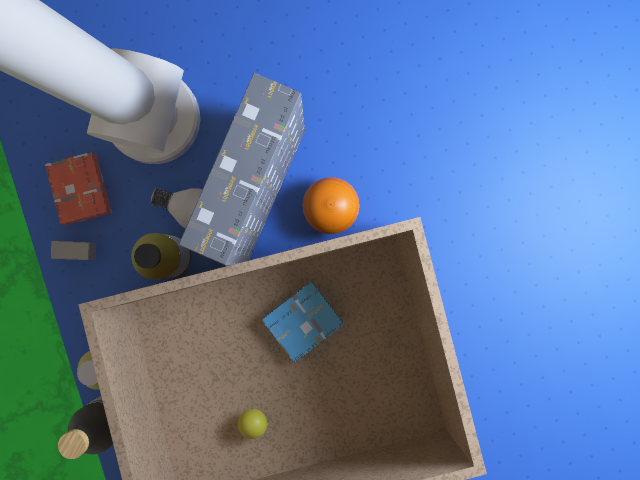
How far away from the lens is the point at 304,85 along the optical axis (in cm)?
123.8

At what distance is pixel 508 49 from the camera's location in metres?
1.240

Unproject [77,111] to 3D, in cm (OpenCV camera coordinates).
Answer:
(-33.6, -17.8, 123.7)

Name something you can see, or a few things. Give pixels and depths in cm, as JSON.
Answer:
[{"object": "bottle", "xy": [160, 256], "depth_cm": 107.1}]

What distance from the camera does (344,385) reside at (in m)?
1.226

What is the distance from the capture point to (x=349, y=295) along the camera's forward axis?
48.36 inches

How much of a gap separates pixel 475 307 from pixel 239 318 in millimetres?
326

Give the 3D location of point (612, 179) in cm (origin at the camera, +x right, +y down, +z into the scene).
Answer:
(40.5, -8.4, 123.6)

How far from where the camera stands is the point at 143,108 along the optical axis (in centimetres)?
104.6

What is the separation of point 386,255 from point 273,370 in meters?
0.222

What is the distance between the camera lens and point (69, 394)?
7.037ft

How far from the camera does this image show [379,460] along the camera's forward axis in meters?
1.149

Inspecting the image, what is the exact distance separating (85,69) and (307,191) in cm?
38.6

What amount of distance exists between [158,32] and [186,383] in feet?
1.598

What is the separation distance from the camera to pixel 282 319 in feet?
3.934
